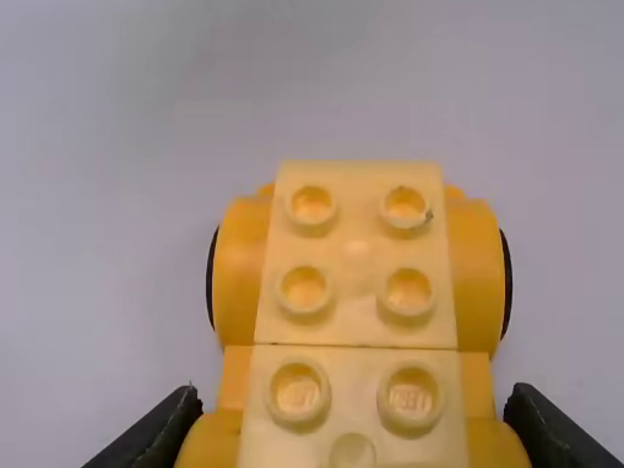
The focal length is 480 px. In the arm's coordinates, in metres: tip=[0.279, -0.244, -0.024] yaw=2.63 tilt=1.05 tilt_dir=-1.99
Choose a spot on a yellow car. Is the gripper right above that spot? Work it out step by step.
Yellow car: at (357, 257)
Going straight down, the gripper lands at: (344, 415)
Gap right in the image ≈ 0.007 m
Gap up in the image ≈ 0.019 m
Image right, in the arm's axes = (cos(yaw), sin(yaw)) = (cos(2.63), sin(2.63)) = (-0.872, 0.490)
Image up, in the arm's axes = (-sin(yaw), cos(yaw)) = (-0.490, -0.872)
Move = gap right × image right + gap up × image up = 0.007 × (-0.872, 0.490) + 0.019 × (-0.490, -0.872) = (-0.015, -0.013) m
Target = tip + move = (0.279, -0.244) + (-0.015, -0.013) = (0.264, -0.257) m
Length of the move = √((-0.015)² + (-0.013)²) = 0.01985 m
Lined up (within 0.02 m)? 0.01985 < 0.02, so yes
